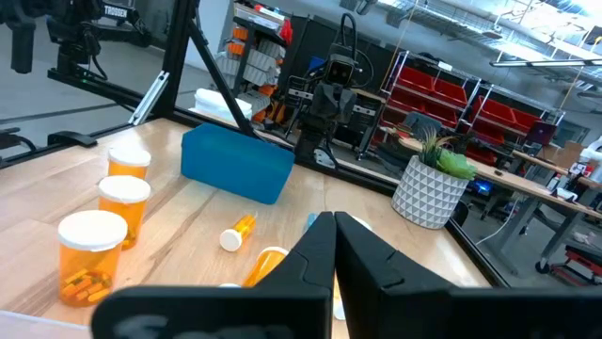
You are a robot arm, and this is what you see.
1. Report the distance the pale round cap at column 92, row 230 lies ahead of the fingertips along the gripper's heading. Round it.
10 cm along the approach axis.
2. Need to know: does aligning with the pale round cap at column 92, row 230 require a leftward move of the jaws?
Yes.
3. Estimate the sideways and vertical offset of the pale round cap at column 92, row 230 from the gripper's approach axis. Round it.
Move the gripper 17 cm left and 7 cm down.
